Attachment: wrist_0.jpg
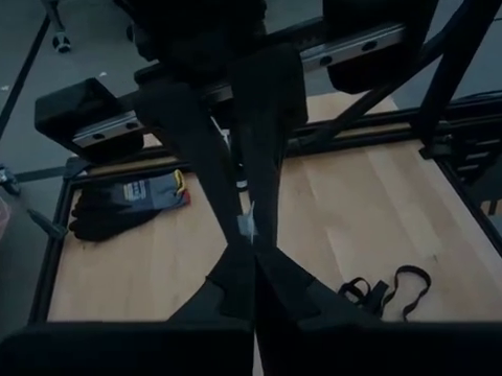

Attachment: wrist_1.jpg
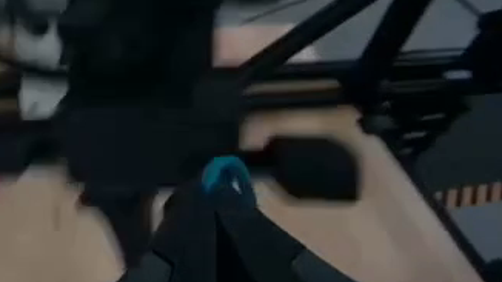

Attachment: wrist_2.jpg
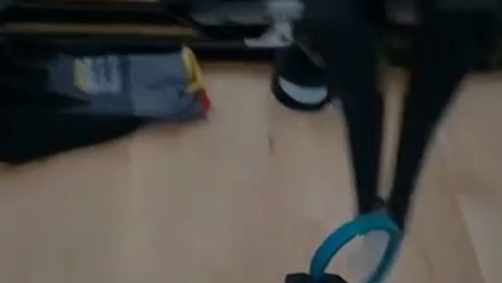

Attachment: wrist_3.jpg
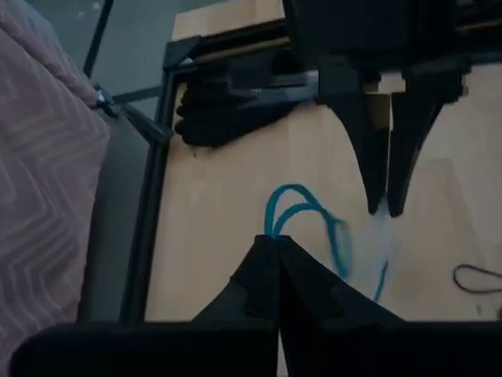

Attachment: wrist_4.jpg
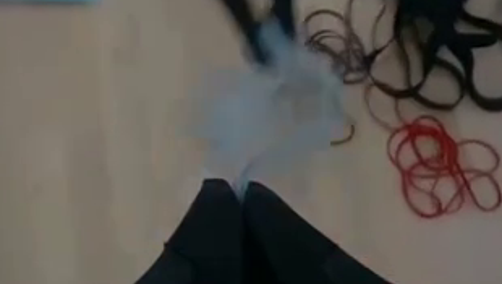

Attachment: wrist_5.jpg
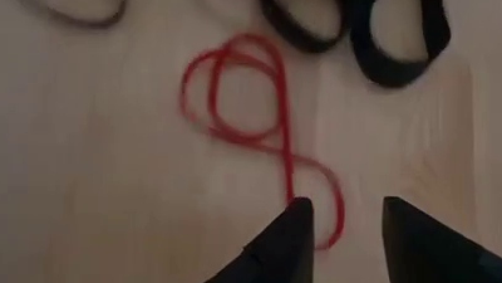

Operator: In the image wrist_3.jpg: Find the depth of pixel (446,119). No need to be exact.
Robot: 0.39 metres or so.
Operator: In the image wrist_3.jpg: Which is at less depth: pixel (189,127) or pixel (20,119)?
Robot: The closer one is pixel (189,127).
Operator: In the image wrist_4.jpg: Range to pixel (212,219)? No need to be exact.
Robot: It's 0.08 metres away.
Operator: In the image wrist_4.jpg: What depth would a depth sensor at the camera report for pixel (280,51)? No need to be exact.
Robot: It's roughly 0.21 metres from the lens.
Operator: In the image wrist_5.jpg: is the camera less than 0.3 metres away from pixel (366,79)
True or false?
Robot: true
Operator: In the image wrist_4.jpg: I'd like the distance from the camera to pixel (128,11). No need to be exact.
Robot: It's 0.51 metres away.
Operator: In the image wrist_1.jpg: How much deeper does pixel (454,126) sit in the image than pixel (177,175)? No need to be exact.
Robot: Around 0.67 metres, I think.
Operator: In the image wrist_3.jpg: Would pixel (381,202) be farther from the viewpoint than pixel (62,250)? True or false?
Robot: false
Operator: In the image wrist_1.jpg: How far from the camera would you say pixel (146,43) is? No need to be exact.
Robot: Around 0.19 metres.
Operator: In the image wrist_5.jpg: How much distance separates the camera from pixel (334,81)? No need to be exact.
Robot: It's roughly 0.18 metres from the lens.
